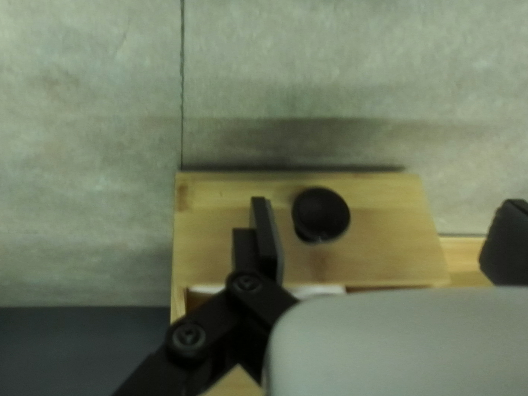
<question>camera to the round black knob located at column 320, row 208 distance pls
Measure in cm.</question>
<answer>roughly 21.4 centimetres</answer>
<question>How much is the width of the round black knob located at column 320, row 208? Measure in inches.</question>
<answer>roughly 1.2 inches</answer>
